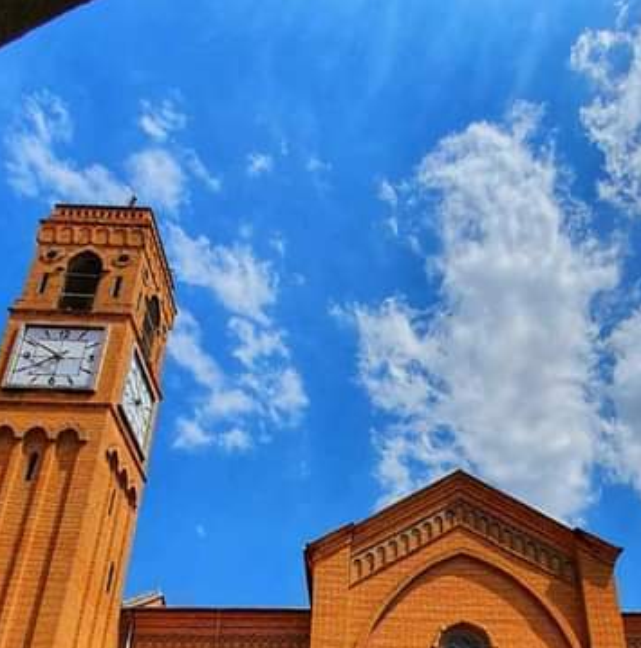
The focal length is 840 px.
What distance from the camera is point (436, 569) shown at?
1893 cm

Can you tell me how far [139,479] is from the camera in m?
24.8

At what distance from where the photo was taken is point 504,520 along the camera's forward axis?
63.7ft

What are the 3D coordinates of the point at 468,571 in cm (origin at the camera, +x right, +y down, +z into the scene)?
(343, 574, 1885)

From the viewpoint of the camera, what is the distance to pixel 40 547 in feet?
65.7

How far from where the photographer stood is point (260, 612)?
71.2 ft

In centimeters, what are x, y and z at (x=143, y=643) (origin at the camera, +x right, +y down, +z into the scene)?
(-459, 839, 2178)

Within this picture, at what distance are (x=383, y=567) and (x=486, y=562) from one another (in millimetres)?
2387

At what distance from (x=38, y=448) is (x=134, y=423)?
3.35 meters

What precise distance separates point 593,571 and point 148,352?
14672mm

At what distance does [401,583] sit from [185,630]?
658cm

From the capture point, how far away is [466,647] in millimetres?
17848

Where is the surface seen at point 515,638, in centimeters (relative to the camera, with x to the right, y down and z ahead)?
(431, 695, 1781)

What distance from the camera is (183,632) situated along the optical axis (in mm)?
21769

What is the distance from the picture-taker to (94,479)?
2111 cm

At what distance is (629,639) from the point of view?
20.6 meters
